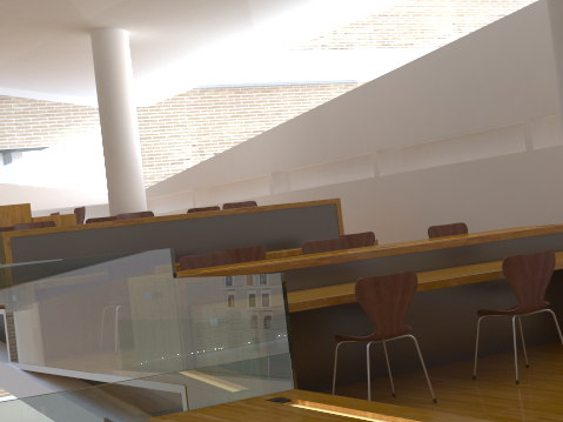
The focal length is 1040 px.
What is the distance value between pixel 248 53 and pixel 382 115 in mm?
3055

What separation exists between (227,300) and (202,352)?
426 mm

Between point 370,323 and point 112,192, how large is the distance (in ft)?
19.5

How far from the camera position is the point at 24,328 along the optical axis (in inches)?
310

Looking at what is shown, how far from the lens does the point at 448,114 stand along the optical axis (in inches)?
373

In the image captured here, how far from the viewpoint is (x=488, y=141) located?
937 cm

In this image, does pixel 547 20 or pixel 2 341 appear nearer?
pixel 547 20

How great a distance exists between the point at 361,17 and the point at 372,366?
5232 millimetres

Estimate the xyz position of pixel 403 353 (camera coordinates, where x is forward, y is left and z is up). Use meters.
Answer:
(6.52, -0.76, -0.88)

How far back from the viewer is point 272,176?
40.7 feet

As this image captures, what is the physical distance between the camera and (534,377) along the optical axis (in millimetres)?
5833

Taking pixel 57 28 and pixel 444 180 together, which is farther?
pixel 57 28

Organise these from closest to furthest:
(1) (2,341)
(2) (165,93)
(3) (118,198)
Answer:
(1) (2,341)
(3) (118,198)
(2) (165,93)

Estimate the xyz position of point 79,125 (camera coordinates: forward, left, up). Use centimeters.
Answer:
(1616, 315, 134)

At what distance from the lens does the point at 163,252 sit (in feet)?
19.4

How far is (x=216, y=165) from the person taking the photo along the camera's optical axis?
13.6 meters

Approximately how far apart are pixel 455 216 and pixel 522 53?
169 cm

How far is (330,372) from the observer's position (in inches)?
246

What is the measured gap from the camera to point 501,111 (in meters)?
8.87

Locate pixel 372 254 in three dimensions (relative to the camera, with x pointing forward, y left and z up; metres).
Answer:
(6.50, -0.56, -0.27)

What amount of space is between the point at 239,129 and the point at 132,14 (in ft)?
8.55

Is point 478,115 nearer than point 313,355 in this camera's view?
No

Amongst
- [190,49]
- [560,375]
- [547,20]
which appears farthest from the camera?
[190,49]
